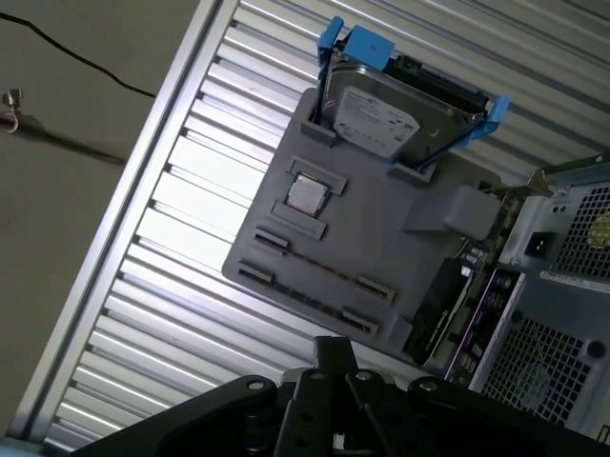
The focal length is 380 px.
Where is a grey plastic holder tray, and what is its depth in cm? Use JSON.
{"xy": [341, 266], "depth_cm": 37.3}
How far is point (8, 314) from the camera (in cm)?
115.8
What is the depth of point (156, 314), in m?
0.379
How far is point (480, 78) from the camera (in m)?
0.380
